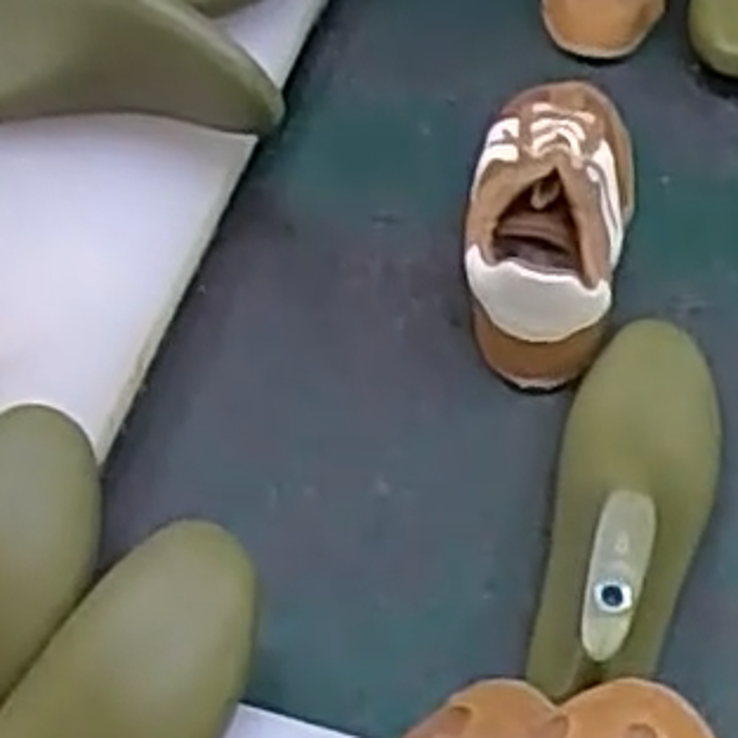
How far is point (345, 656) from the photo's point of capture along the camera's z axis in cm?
73.2

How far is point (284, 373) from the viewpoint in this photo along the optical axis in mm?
818

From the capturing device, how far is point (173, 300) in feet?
2.642

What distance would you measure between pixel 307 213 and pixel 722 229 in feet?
0.848

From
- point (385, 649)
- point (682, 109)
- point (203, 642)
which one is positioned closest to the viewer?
point (203, 642)

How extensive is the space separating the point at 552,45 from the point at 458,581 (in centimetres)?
42.3

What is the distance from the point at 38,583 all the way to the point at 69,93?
1.107ft

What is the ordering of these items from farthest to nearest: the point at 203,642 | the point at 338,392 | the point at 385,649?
1. the point at 338,392
2. the point at 385,649
3. the point at 203,642

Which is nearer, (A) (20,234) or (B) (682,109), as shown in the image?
(A) (20,234)

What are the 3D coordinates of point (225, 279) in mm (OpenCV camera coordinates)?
(-84, -52, 848)

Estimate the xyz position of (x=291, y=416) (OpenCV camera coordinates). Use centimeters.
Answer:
(-4.3, 2.6, 79.9)

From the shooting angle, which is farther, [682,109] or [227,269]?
[682,109]

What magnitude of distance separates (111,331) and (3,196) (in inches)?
4.30

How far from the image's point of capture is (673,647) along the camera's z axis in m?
0.738

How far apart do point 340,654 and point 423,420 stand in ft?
0.480

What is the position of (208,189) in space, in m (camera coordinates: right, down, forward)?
(-0.092, -0.102, 0.839)

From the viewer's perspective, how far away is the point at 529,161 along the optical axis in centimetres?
83.2

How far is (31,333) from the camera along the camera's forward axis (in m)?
0.751

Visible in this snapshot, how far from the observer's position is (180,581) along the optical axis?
626mm

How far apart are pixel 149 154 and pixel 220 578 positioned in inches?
11.83

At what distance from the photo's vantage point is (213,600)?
2.043 feet

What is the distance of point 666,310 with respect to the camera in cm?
86.1

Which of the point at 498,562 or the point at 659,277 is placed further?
the point at 659,277
